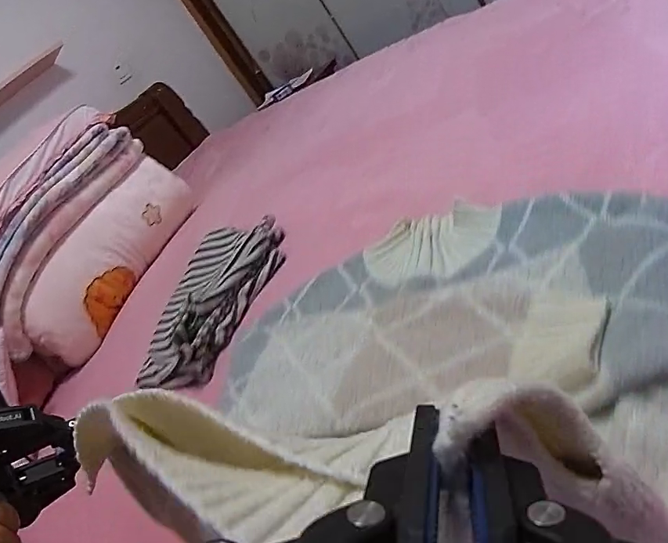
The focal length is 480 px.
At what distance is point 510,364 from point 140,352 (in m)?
0.741

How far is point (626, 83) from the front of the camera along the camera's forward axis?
1.609 feet

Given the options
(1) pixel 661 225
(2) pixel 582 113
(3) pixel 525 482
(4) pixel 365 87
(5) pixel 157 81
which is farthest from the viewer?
(5) pixel 157 81

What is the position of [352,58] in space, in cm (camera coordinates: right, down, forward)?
(5.2, -111.0, 234.9)

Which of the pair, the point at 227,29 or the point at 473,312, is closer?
the point at 473,312

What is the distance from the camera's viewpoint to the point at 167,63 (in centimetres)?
224.4

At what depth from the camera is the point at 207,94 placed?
242.0 cm

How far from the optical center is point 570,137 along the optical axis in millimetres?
481

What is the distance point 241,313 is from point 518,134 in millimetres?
442

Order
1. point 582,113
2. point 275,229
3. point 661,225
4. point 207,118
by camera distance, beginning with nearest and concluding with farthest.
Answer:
point 661,225, point 582,113, point 275,229, point 207,118

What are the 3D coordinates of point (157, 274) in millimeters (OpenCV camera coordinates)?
(-450, 4, 1155)

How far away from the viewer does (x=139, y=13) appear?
212.0 cm

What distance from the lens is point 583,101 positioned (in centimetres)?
52.5

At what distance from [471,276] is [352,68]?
4.676ft

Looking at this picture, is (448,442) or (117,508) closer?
(448,442)

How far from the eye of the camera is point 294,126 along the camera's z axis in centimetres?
142.6

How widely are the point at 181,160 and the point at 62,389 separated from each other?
128.5cm

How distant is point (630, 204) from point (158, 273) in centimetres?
107.5

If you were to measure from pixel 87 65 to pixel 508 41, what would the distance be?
187.8 cm

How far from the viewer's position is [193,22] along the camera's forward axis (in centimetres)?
239.5

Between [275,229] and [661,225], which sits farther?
[275,229]

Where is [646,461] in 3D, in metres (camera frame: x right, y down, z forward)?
(0.164, 0.105, 0.204)

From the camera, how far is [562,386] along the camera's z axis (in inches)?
10.49
